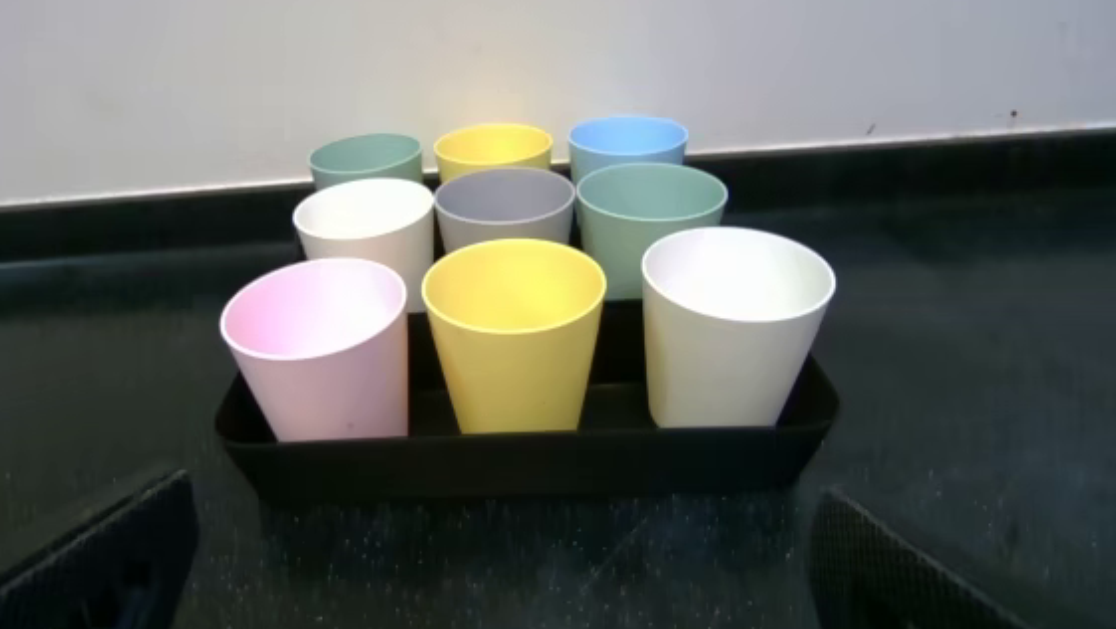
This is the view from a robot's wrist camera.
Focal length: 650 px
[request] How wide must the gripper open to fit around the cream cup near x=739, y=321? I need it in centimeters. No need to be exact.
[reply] roughly 6 centimeters
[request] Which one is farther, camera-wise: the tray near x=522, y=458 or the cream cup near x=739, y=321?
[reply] the tray
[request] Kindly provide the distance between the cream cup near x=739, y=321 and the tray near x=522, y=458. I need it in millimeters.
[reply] roughly 99 millimeters
